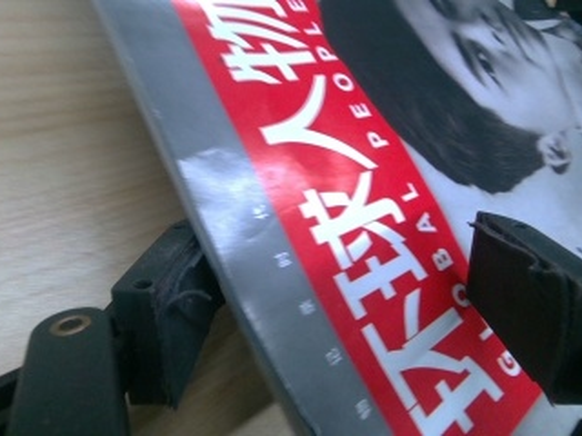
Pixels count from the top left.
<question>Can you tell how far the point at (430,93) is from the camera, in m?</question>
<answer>About 0.137 m</answer>
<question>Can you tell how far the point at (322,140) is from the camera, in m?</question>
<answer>About 0.099 m</answer>
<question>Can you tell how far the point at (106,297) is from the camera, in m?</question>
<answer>About 0.114 m</answer>
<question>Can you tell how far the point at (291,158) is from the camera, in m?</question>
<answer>About 0.090 m</answer>
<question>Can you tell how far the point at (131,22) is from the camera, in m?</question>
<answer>About 0.074 m</answer>
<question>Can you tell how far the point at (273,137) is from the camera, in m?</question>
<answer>About 0.081 m</answer>
